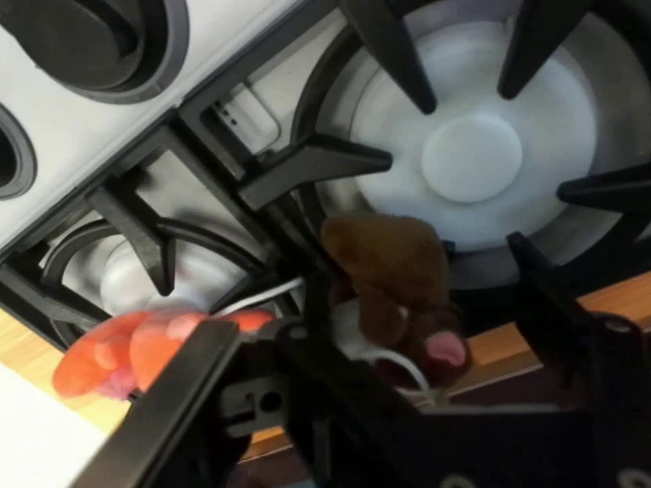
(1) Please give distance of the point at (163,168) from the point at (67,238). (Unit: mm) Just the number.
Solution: 50
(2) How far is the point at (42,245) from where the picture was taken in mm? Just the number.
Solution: 218
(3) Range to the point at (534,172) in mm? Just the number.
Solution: 152
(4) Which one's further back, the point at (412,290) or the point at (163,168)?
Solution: point at (163,168)
